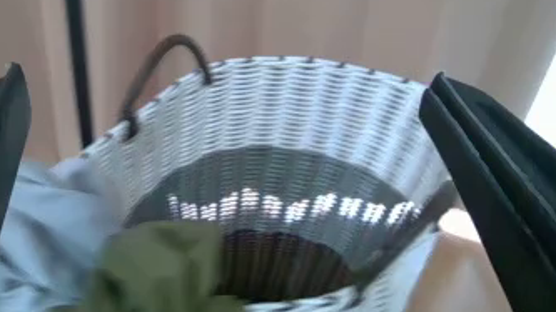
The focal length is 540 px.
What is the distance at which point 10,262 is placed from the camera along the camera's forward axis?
1.295 ft

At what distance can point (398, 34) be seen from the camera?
3.461ft

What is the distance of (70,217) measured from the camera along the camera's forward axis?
16.66 inches

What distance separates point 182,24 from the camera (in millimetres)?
929

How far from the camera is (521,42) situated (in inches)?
40.07

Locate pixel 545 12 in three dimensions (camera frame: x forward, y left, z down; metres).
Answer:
(0.978, -0.448, -0.246)

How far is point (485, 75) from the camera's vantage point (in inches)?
43.06

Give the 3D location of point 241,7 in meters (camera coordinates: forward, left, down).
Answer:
(0.938, 0.065, -0.262)

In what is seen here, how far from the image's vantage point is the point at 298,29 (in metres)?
0.993

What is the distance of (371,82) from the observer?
29.80 inches

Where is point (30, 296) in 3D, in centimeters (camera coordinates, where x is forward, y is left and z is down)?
(40.0, 19.0, 10.9)

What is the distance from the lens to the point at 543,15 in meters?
0.982
